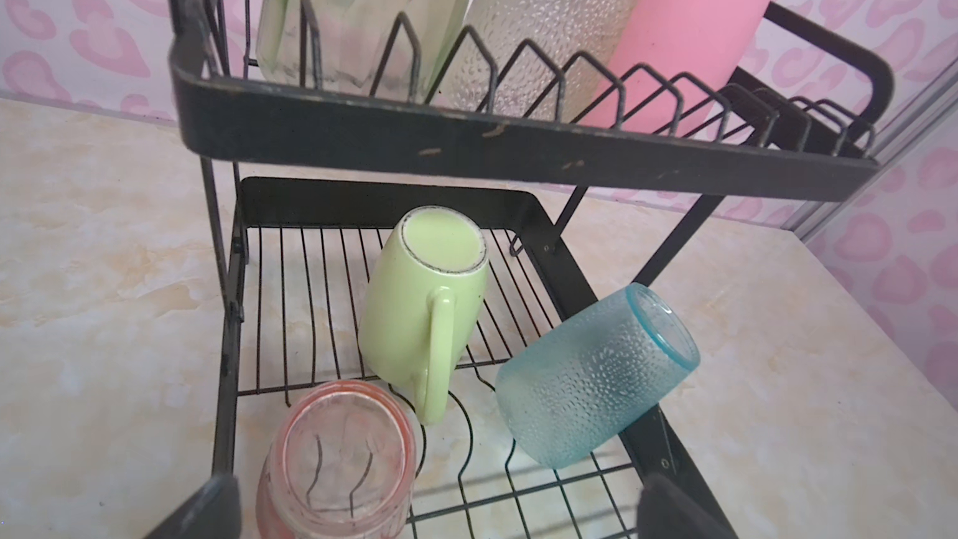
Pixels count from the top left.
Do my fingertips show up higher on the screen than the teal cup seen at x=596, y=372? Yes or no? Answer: No
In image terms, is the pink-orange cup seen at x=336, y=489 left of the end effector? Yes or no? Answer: Yes
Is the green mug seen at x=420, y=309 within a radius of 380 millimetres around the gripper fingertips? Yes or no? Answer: Yes
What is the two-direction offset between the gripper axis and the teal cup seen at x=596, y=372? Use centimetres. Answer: Right: 10.1 centimetres and down: 8.1 centimetres
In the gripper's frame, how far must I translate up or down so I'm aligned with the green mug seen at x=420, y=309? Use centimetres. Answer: Down: 4.7 centimetres
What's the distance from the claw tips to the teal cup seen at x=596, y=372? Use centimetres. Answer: ~18.7 centimetres
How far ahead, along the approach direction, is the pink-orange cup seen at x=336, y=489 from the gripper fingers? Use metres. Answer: ~0.054 metres
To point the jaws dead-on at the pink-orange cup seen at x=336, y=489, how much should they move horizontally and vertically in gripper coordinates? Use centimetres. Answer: Left: 3.9 centimetres and down: 6.9 centimetres
